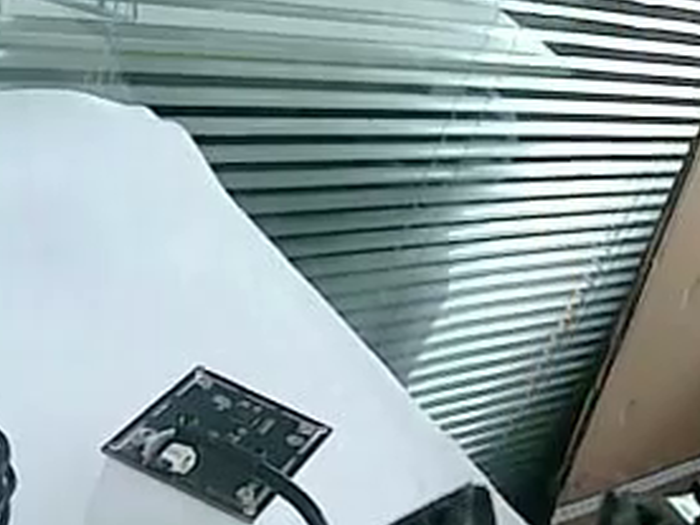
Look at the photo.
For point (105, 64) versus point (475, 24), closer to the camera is point (105, 64).
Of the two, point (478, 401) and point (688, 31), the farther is point (478, 401).
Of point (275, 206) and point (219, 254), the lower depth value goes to point (219, 254).
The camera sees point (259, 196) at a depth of 823 millimeters.
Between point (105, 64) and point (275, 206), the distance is 174 millimeters.
